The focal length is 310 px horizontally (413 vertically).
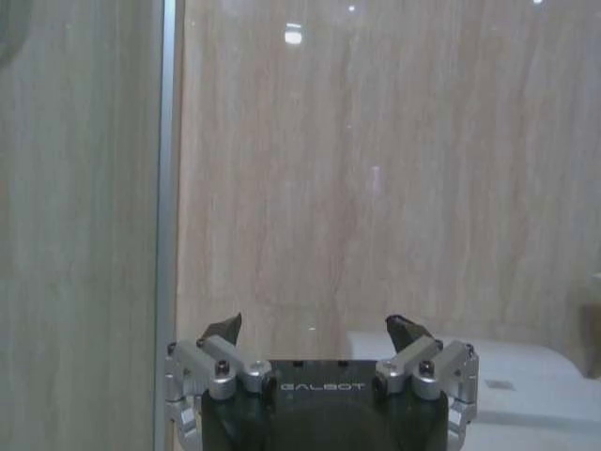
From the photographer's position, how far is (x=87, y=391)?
615mm

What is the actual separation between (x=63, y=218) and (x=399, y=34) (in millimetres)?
748

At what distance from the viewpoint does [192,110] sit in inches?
24.68

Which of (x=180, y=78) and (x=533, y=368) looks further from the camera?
(x=180, y=78)

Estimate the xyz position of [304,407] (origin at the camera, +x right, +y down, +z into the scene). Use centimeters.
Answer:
(0.0, 4.8, 10.9)

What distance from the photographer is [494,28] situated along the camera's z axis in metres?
0.65

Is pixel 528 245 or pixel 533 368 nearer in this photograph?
pixel 533 368

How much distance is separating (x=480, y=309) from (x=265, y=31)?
2.089ft

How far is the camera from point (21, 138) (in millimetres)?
609

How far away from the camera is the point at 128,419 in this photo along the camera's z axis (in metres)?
0.60

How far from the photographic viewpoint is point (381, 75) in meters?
0.64

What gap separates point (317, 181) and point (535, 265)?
1.615 ft

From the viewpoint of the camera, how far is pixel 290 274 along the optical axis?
638mm

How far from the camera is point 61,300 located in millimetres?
617

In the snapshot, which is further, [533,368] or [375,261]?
[375,261]

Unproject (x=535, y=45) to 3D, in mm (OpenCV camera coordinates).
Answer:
(500, -297, 651)

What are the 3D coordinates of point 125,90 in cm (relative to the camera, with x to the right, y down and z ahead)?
(-35.4, -20.8, 60.5)

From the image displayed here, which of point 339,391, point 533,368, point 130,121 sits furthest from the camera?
point 130,121

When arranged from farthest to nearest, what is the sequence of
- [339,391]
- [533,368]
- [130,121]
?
[130,121] → [533,368] → [339,391]

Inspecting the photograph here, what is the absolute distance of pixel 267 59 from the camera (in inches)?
24.88

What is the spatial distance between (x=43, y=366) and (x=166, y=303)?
0.27m

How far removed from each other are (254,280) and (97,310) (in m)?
0.32

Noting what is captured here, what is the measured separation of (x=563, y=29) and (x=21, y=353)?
1242 millimetres
